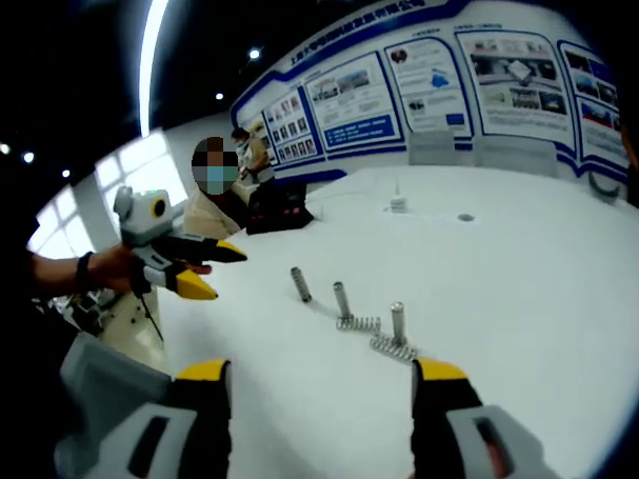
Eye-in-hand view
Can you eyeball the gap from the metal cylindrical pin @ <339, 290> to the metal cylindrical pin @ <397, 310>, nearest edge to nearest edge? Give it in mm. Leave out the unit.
68

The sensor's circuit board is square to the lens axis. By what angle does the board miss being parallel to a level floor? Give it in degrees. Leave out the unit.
66

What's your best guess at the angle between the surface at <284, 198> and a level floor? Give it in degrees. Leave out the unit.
54

